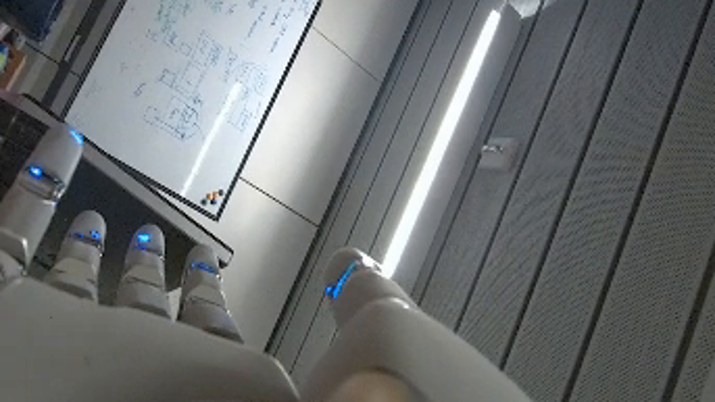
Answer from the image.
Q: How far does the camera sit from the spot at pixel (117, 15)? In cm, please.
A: 169.3 centimetres
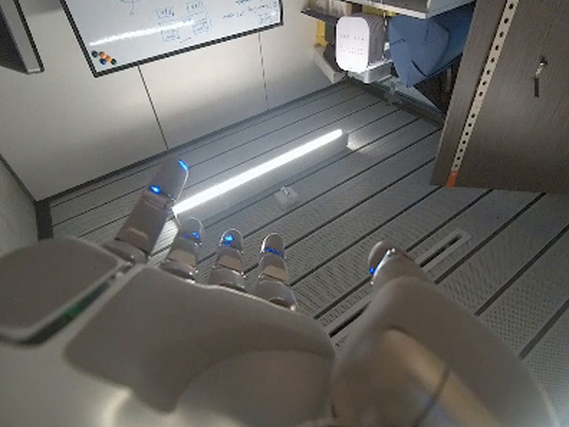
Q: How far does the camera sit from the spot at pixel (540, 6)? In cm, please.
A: 119.2 centimetres
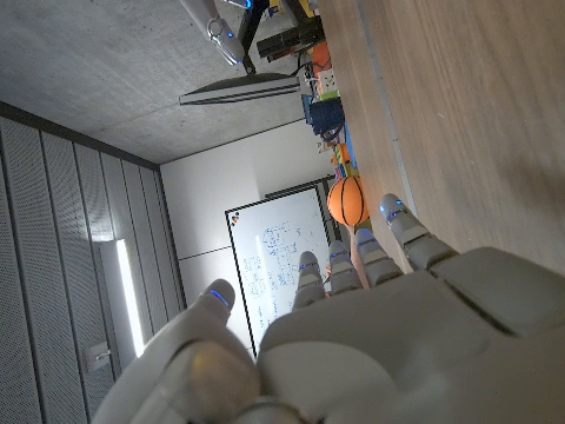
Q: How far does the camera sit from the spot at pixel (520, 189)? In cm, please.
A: 12.4 centimetres
